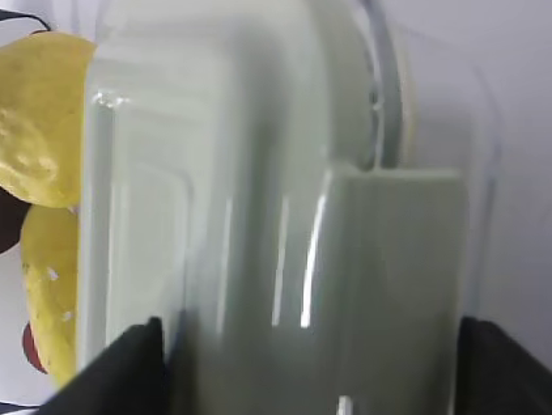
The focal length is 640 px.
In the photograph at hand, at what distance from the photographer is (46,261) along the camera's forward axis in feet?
1.023

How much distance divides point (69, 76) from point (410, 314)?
0.212 m

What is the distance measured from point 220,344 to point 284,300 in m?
0.014

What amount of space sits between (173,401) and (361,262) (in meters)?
0.051

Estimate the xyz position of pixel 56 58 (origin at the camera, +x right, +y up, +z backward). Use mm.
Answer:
(-88, 60, -268)

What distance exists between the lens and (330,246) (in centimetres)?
8.6

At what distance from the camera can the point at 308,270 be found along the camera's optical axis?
8.9 cm

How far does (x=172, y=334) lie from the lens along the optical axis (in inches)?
4.59

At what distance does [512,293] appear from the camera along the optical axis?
0.126 m

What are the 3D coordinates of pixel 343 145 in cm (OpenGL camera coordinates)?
(0.9, 0.8, -8.4)

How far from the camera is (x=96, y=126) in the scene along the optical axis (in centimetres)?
14.5

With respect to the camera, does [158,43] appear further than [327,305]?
Yes

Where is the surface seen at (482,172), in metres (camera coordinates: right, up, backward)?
(0.043, 0.007, -0.131)

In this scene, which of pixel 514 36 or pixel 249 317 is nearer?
pixel 249 317

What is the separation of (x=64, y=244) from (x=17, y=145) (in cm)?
7.2

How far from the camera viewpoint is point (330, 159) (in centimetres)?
8.4

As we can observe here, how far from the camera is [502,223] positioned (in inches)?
5.03

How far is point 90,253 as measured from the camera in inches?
6.00

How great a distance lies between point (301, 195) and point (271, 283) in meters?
0.014

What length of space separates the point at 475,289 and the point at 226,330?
0.203 feet
